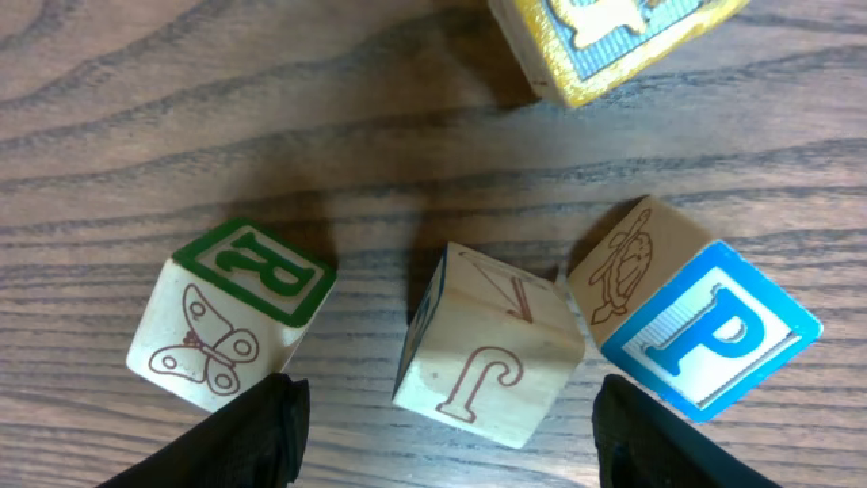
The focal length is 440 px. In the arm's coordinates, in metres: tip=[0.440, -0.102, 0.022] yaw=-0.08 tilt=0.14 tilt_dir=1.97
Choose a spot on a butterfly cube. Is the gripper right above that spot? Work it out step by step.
Butterfly cube: at (241, 289)
Spot straight below the gripper: (430, 400)
Offset right in the image: about -0.039 m
Offset up in the image: about 0.025 m
Image right, in the arm's axes = (cos(yaw), sin(yaw)) = (cos(-0.08), sin(-0.08)) = (0.997, -0.080)
Image up, in the arm's axes = (-sin(yaw), cos(yaw)) = (0.080, 0.997)
Move = offset right * image right + offset up * image up = -0.039 * (0.997, -0.080) + 0.025 * (0.080, 0.997) = (-0.037, 0.028) m
Goal = tip + move = (0.440, -0.102) + (-0.037, 0.028) = (0.403, -0.074) m
Length of the move = sqrt((-0.037)^2 + 0.028^2) = 0.046 m
Lined up (within 0.02 m)? 0.046 >= 0.02, so no
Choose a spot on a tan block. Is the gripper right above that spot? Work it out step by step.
Tan block: at (495, 343)
Spot straight below the gripper: (430, 400)
Offset right in the image: about 0.013 m
Offset up in the image: about 0.017 m
Image right, in the arm's axes = (cos(yaw), sin(yaw)) = (cos(-0.08), sin(-0.08)) = (0.997, -0.080)
Image up, in the arm's axes = (-sin(yaw), cos(yaw)) = (0.080, 0.997)
Move = offset right * image right + offset up * image up = 0.013 * (0.997, -0.080) + 0.017 * (0.080, 0.997) = (0.014, 0.016) m
Goal = tip + move = (0.440, -0.102) + (0.014, 0.016) = (0.454, -0.086) m
Length of the move = sqrt(0.014^2 + 0.016^2) = 0.021 m
Lined up (within 0.02 m)? 0.021 >= 0.02, so no
